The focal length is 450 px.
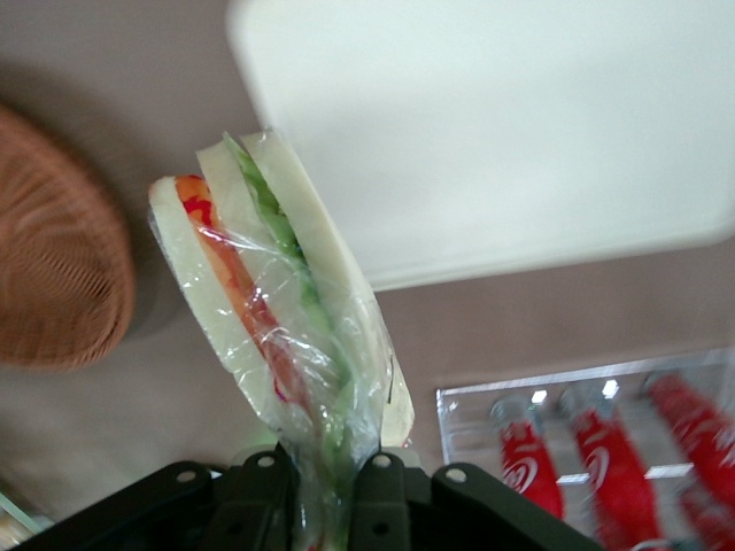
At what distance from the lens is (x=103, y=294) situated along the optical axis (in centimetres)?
45.3

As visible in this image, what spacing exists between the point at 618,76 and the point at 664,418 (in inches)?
13.82

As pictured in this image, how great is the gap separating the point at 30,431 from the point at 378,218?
60.2cm

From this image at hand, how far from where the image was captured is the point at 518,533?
8.8 cm

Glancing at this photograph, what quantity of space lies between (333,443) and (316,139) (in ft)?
1.003

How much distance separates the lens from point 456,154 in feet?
1.214

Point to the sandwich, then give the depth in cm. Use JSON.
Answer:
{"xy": [270, 288], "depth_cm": 11.7}

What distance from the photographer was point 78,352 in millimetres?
458

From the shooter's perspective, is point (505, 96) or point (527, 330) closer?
point (505, 96)

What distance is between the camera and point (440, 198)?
0.392 metres

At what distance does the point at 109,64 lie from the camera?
0.354 m

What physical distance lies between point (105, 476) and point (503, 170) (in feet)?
2.359

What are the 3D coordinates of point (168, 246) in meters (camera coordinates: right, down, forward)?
(-0.055, -0.010, 0.122)

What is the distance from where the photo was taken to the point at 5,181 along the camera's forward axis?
1.308ft

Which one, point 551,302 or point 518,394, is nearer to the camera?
point 551,302

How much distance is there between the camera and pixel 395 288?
0.449m

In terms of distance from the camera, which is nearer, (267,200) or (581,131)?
(267,200)

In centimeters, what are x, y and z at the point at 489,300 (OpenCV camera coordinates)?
(12.0, 1.9, 44.8)

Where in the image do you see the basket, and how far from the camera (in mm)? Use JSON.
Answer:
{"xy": [57, 246], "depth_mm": 430}
